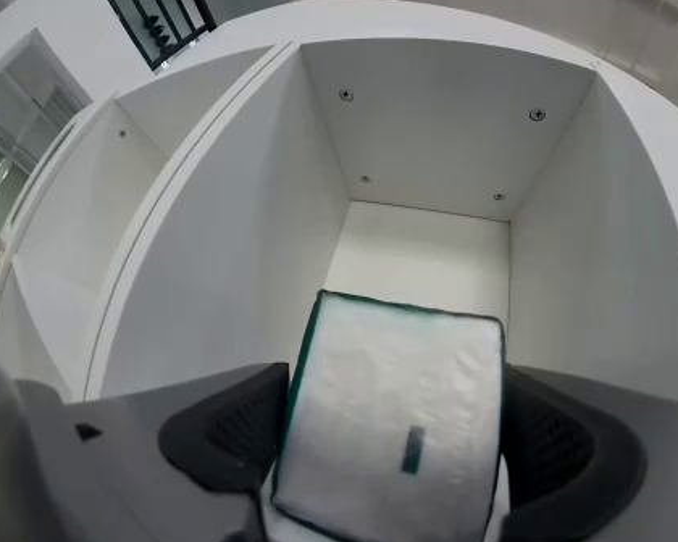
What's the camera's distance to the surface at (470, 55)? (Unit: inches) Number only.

5.1

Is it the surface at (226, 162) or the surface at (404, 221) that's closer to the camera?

surface at (226, 162)

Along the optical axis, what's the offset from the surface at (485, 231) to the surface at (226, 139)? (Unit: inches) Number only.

-6.6

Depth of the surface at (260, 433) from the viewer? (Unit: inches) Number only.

3.1

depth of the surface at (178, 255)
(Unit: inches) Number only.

5.2

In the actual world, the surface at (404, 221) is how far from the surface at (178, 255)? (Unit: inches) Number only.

11.6

